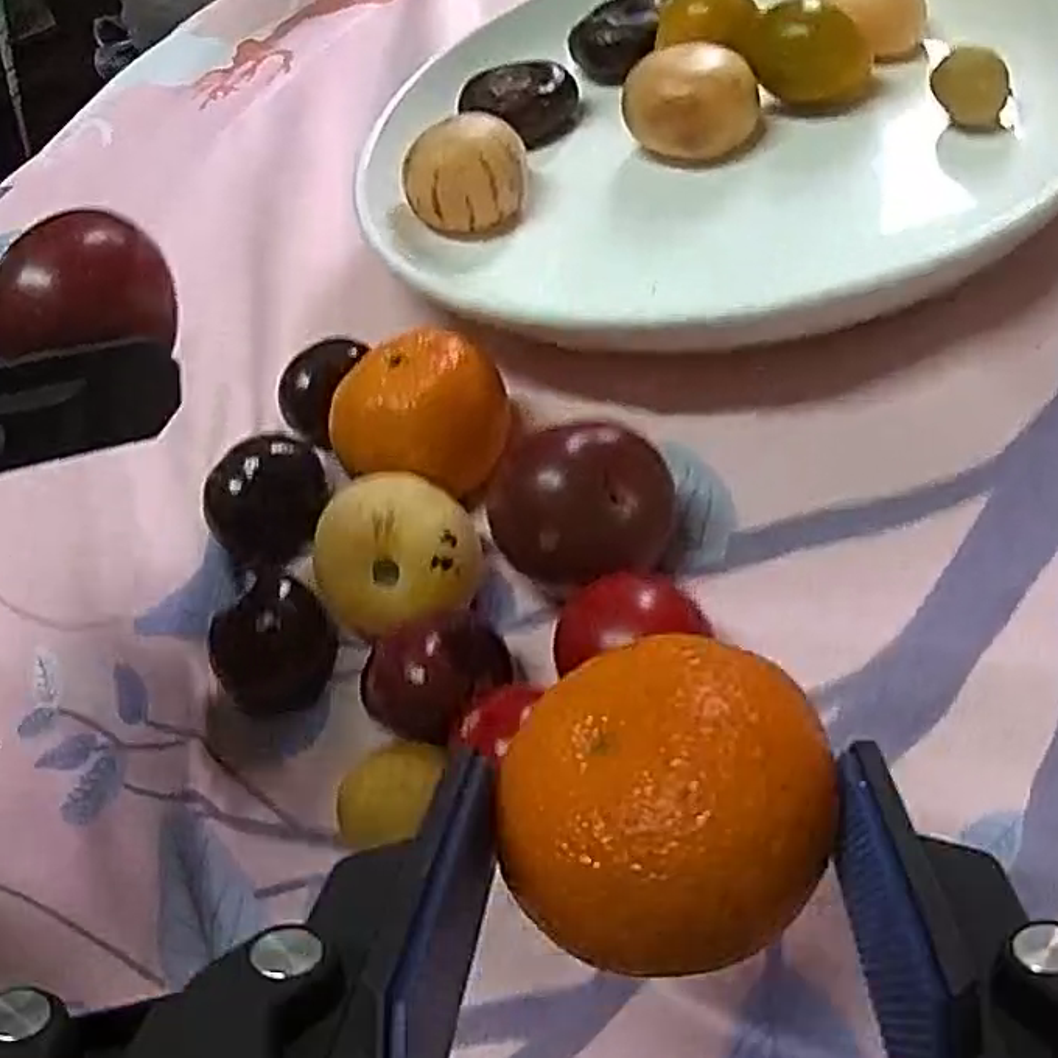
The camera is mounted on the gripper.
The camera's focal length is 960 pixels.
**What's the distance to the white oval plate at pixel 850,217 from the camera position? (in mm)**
About 272 millimeters.

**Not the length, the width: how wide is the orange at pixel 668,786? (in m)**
Approximately 0.040 meters.

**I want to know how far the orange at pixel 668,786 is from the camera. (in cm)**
The camera is 10.4 centimeters from the orange at pixel 668,786.

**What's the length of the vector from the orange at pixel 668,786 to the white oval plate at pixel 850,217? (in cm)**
Approximately 21.4 centimeters.

